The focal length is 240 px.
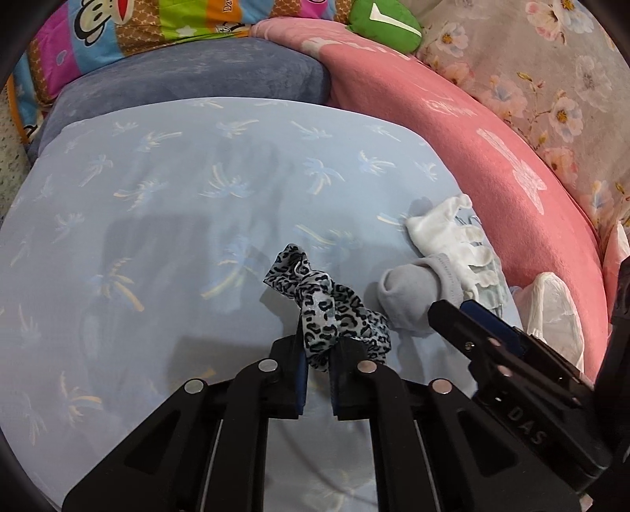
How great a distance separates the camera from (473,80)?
2.183ft

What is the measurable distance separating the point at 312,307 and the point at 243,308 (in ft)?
0.214

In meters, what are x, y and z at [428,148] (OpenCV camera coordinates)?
(0.179, -0.181, 0.343)

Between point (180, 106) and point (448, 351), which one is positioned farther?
point (180, 106)

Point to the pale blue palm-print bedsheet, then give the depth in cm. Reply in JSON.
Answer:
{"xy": [158, 197], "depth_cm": 16.7}

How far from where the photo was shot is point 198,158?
198mm

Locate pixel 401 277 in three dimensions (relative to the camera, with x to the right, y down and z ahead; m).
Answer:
(0.051, 0.013, 0.148)

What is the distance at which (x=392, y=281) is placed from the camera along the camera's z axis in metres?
0.150

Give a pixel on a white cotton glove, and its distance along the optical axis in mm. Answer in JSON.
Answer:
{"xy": [445, 236], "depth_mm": 201}

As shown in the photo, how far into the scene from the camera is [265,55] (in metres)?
0.444

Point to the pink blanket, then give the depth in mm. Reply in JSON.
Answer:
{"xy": [492, 158], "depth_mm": 326}

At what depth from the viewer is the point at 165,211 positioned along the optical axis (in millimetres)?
163

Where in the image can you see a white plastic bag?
(551, 311)

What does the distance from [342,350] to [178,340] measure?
0.104 meters

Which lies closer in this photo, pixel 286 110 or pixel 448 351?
pixel 448 351

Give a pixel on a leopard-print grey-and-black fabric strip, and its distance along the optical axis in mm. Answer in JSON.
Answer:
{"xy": [323, 315], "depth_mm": 98}

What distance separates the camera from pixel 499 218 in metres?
0.341

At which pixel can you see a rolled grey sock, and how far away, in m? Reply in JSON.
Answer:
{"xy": [410, 292], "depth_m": 0.142}

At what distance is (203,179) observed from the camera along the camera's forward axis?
0.617 feet

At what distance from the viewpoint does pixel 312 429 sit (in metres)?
0.119

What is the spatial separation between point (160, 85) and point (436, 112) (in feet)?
1.720

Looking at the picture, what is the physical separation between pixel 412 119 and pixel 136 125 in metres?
0.466
